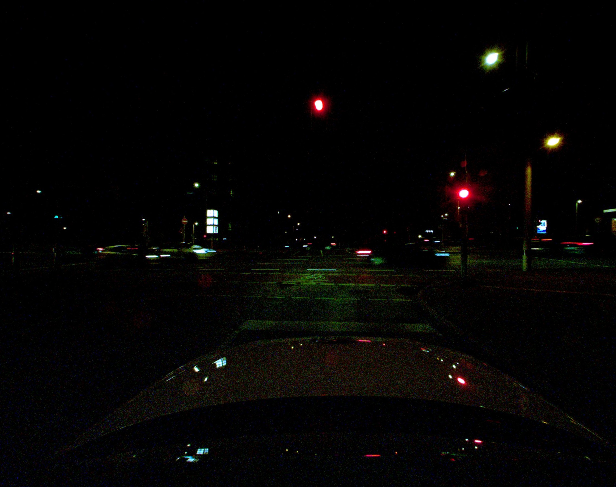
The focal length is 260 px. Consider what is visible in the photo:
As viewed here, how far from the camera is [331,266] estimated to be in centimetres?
1464

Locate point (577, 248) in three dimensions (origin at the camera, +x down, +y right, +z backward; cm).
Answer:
(35, 1764, -1576)

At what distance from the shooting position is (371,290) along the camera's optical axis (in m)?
7.88

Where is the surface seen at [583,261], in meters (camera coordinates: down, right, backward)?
(1.02, 15.98, -13.97)

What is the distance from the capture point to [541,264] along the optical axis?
1324 centimetres

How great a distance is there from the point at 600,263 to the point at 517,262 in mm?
3669

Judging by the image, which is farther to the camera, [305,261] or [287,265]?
[305,261]

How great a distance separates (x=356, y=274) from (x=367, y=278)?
1132 millimetres

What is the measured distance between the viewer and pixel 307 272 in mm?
12455

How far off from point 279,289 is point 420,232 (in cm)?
5823

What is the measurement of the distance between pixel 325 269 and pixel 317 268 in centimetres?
54

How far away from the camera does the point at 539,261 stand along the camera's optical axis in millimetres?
14432

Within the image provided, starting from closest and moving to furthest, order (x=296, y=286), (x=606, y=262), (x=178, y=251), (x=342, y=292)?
(x=342, y=292) < (x=296, y=286) < (x=606, y=262) < (x=178, y=251)

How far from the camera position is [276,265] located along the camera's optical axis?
16069 mm

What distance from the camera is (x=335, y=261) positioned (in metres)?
17.6

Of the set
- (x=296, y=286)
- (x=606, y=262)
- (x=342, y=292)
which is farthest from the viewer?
(x=606, y=262)

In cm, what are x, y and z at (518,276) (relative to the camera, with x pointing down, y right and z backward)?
(122, 770, -900)

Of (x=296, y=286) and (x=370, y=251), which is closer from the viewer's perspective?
(x=296, y=286)

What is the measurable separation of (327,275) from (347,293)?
3.88 m

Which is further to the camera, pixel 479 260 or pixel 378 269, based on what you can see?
pixel 479 260

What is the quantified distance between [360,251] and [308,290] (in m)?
7.27

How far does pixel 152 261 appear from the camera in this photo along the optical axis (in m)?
18.0

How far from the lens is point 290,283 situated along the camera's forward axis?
9.20 m
